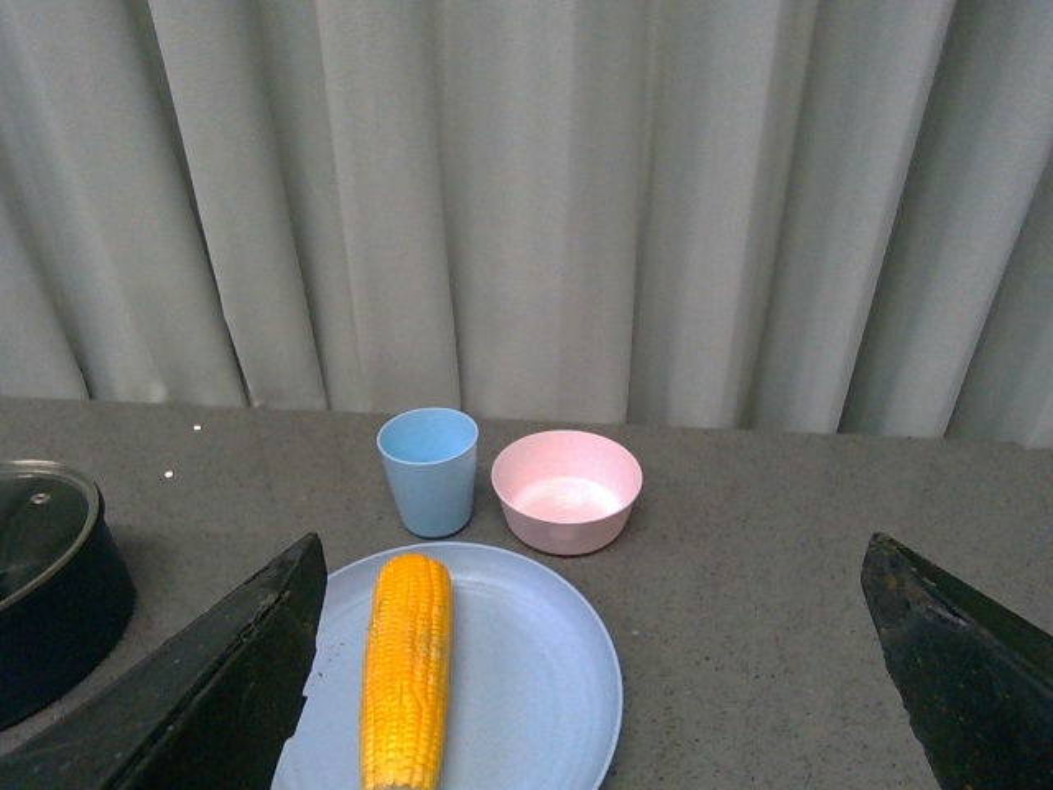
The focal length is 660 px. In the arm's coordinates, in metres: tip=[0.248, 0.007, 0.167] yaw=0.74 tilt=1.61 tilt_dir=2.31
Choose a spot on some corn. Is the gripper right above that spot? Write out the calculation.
Corn: at (408, 667)
Where the gripper would land: below the picture
Gap right in the picture ~ -0.082 m
Gap up in the picture ~ 0.176 m
Picture right, in the arm's axes = (cos(yaw), sin(yaw)) = (cos(0.74), sin(0.74)) = (0.738, 0.674)
Picture up, in the arm's axes = (-sin(yaw), cos(yaw)) = (-0.674, 0.738)
Move = gap right * picture right + gap up * picture up = -0.082 * (0.738, 0.674) + 0.176 * (-0.674, 0.738) = (-0.179, 0.075) m
Target = tip + move = (0.248, 0.007) + (-0.179, 0.075) = (0.069, 0.082) m
Distance to move = sqrt((-0.179)**2 + 0.075**2) = 0.194 m
Lined up (within 0.02 m)? 0.194 >= 0.02, so no
